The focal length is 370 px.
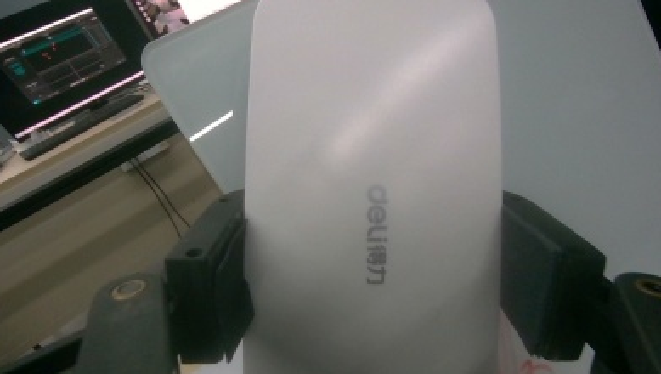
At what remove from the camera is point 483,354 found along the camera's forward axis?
0.278 ft

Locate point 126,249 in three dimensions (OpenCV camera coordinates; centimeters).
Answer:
(-71.2, 21.7, 128.2)

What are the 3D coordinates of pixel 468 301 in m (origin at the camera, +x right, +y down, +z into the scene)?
(0.031, 0.026, 0.084)

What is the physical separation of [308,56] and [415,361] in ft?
0.24

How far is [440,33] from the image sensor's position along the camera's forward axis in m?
0.09

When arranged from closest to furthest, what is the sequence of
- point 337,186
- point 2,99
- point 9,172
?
point 337,186, point 9,172, point 2,99

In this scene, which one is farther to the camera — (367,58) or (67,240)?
(67,240)

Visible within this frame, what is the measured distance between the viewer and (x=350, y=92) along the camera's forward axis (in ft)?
0.28

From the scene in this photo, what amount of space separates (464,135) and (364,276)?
0.128 ft

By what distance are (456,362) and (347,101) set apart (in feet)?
0.21

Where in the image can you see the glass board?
[585,114]

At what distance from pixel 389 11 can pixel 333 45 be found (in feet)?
0.05

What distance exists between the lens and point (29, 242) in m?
1.12

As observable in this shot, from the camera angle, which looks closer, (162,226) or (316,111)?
(316,111)

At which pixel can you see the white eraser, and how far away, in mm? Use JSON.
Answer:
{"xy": [371, 198], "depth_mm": 82}

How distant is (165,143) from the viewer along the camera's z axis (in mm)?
1296

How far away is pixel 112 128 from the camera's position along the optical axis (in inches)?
46.04

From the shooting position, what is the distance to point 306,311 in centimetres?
8.4

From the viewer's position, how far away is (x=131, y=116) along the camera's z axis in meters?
1.22
